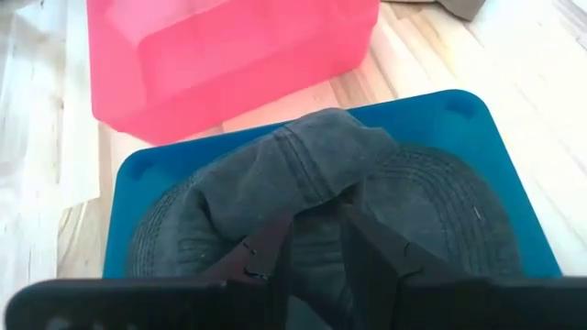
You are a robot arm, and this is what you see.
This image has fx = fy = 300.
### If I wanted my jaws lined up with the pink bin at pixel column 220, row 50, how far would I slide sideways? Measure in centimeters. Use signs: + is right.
-9.1

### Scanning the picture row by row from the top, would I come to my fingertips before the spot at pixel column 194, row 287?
yes

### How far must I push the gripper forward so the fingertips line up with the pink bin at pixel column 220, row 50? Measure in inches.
10.5

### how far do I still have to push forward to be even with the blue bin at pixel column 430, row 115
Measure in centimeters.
10.6

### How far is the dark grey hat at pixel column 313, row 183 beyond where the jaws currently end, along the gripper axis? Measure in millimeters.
29

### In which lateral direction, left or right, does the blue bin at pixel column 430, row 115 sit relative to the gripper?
right

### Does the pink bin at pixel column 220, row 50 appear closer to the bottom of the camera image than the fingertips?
no

